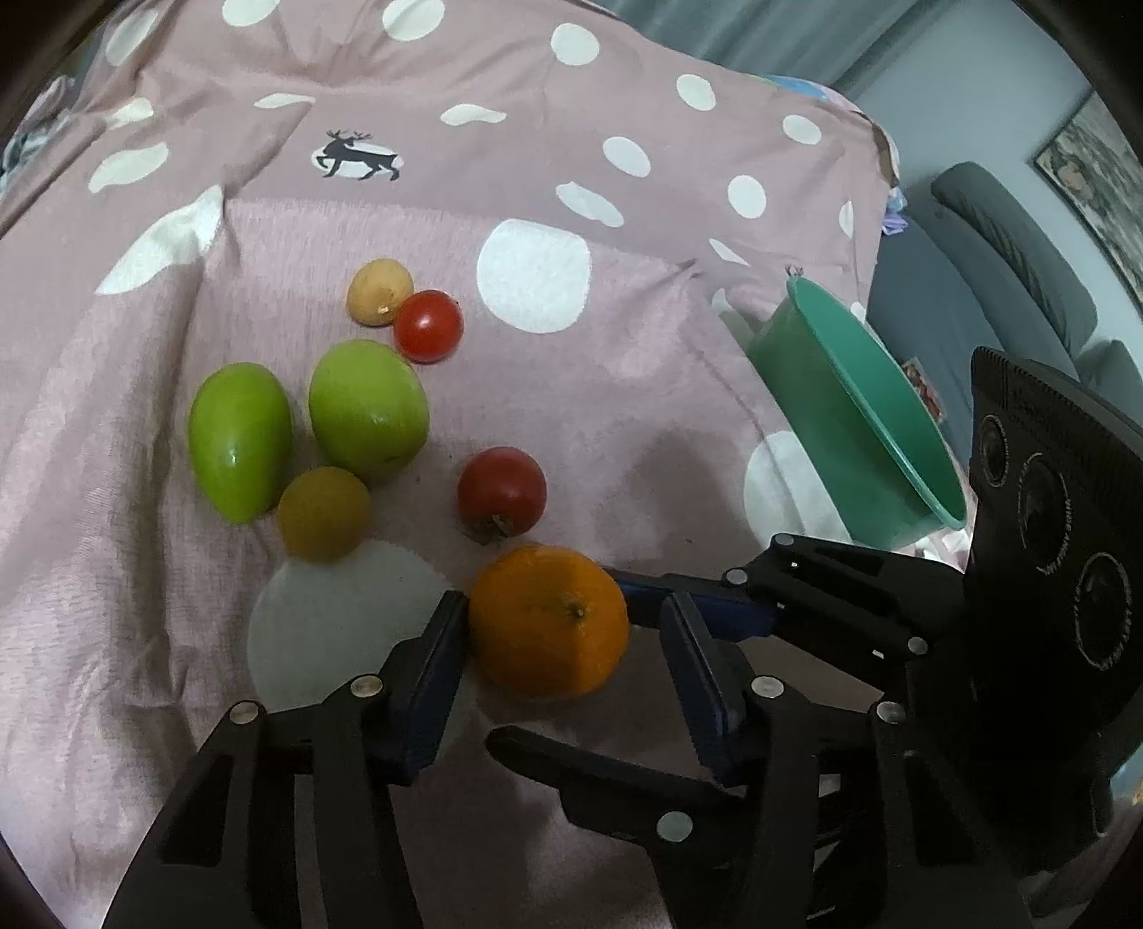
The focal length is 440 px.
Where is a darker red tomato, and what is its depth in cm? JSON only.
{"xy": [502, 494], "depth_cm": 12.9}
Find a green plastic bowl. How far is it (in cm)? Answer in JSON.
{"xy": [858, 408], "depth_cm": 17.9}
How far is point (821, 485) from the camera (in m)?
0.201
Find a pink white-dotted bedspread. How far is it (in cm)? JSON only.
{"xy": [644, 372], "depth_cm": 22.3}
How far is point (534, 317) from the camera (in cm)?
21.1
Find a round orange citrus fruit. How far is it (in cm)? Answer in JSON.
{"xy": [548, 620], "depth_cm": 9.9}
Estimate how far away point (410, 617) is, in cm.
11.8
